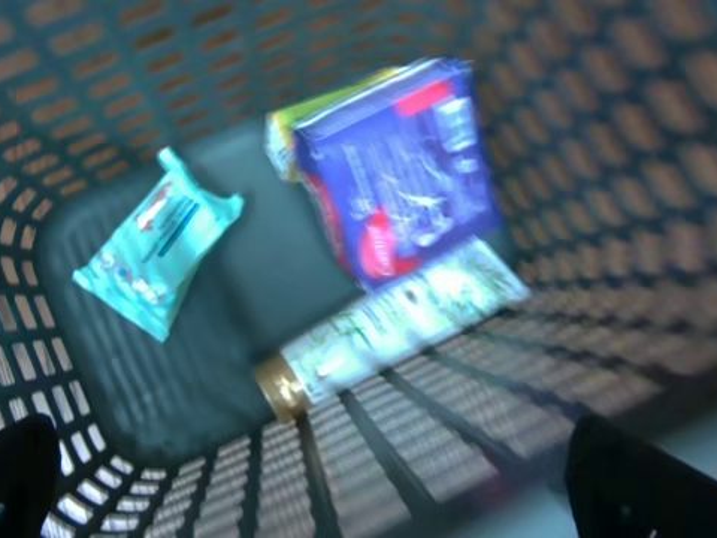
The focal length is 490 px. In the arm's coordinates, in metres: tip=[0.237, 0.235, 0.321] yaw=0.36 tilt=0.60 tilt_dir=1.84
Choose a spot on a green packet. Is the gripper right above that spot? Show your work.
Green packet: pixel (281, 120)
Where the gripper would land: (281, 364)
Error right in the image ~ -0.003 m
Error up in the image ~ 0.180 m
Image right, in the arm's axes = (cos(yaw), sin(yaw)) = (cos(0.36), sin(0.36)) = (0.936, 0.352)
Image up, in the arm's axes = (-sin(yaw), cos(yaw)) = (-0.352, 0.936)
Move = error right * image right + error up * image up = -0.003 * (0.936, 0.352) + 0.180 * (-0.352, 0.936) = (-0.066, 0.167) m
Goal = tip + move = (0.237, 0.235) + (-0.066, 0.167) = (0.171, 0.402) m
Length of the move = sqrt((-0.066)**2 + 0.167**2) = 0.180 m
Lined up (within 0.02 m)? 0.180 >= 0.02, so no
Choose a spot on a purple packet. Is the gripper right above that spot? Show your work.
Purple packet: pixel (395, 166)
Where the gripper would land: (281, 364)
Error right in the image ~ 0.072 m
Error up in the image ~ 0.132 m
Image right, in the arm's axes = (cos(yaw), sin(yaw)) = (cos(0.36), sin(0.36)) = (0.936, 0.352)
Image up, in the arm's axes = (-sin(yaw), cos(yaw)) = (-0.352, 0.936)
Move = error right * image right + error up * image up = 0.072 * (0.936, 0.352) + 0.132 * (-0.352, 0.936) = (0.021, 0.149) m
Goal = tip + move = (0.237, 0.235) + (0.021, 0.149) = (0.258, 0.384) m
Length of the move = sqrt(0.021**2 + 0.149**2) = 0.150 m
Lined up (within 0.02 m)? 0.150 >= 0.02, so no
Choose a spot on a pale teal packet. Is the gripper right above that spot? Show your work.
Pale teal packet: pixel (139, 271)
Where the gripper would land: (281, 364)
Error right in the image ~ -0.110 m
Error up in the image ~ 0.069 m
Image right, in the arm's axes = (cos(yaw), sin(yaw)) = (cos(0.36), sin(0.36)) = (0.936, 0.352)
Image up, in the arm's axes = (-sin(yaw), cos(yaw)) = (-0.352, 0.936)
Move = error right * image right + error up * image up = -0.110 * (0.936, 0.352) + 0.069 * (-0.352, 0.936) = (-0.127, 0.026) m
Goal = tip + move = (0.237, 0.235) + (-0.127, 0.026) = (0.110, 0.261) m
Length of the move = sqrt((-0.127)**2 + 0.026**2) = 0.130 m
Lined up (within 0.02 m)? 0.130 >= 0.02, so no
